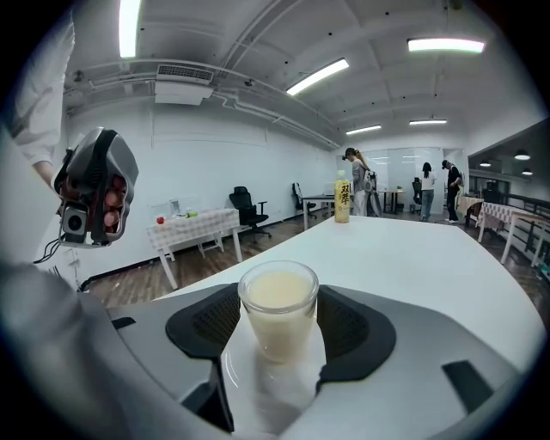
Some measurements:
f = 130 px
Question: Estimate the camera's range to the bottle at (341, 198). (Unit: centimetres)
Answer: Maybe 44.6 centimetres.

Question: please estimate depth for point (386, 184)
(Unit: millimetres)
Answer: About 3674 millimetres.

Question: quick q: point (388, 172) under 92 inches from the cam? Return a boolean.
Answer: False

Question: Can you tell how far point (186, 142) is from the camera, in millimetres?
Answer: 1791 millimetres from the camera.

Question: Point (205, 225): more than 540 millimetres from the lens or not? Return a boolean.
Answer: True

